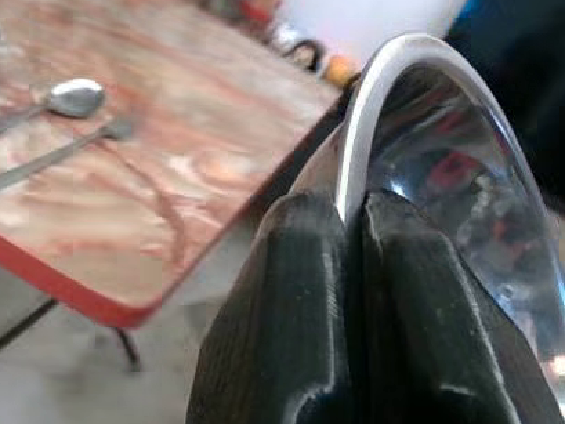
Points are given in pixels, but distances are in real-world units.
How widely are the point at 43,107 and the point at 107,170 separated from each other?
0.283 ft

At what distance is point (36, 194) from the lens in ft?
1.12

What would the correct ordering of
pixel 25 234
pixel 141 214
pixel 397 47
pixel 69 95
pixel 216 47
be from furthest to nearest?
pixel 216 47, pixel 69 95, pixel 141 214, pixel 25 234, pixel 397 47

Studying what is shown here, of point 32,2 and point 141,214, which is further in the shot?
point 32,2

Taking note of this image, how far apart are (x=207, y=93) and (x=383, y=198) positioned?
61.8 centimetres

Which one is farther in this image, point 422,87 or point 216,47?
point 216,47

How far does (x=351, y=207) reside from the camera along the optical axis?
0.300ft

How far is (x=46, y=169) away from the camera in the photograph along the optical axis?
0.37m

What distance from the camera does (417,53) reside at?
0.14 m

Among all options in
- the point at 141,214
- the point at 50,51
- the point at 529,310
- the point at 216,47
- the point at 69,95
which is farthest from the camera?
the point at 216,47

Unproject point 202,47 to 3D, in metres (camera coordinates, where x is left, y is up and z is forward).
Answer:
(0.126, 0.258, 0.871)

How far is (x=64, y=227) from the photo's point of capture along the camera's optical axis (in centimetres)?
32.8

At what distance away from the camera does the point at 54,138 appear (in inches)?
16.06

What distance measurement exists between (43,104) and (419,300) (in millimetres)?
439

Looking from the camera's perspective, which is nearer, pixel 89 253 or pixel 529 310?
pixel 529 310

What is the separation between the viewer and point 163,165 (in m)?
0.46

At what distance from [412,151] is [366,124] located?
87 mm

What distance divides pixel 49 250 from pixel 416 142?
21.1cm

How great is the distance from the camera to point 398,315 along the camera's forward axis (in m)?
0.06

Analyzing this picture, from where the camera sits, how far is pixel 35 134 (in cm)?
39.8

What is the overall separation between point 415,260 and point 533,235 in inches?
6.30

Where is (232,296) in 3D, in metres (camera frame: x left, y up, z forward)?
(0.006, -0.011, 0.073)

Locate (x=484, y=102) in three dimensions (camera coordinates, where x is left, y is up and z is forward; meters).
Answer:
(-0.068, 0.037, 0.184)
